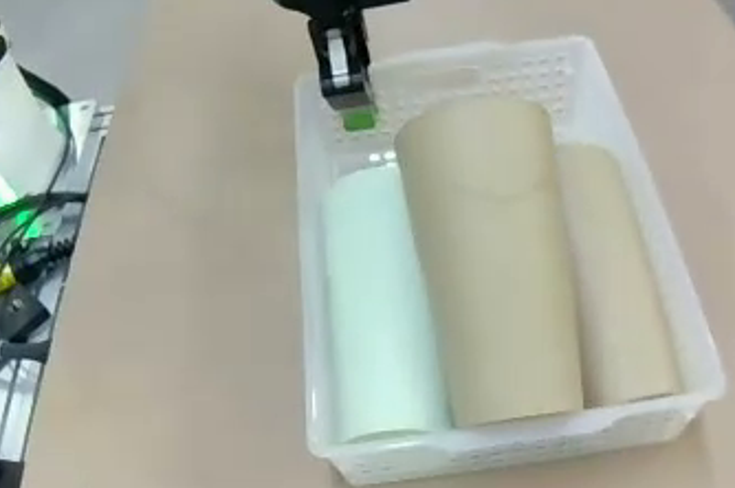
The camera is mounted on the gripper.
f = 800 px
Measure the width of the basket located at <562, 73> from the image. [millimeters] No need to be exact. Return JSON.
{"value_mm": 211}

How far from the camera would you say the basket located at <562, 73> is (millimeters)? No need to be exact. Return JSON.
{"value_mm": 538}

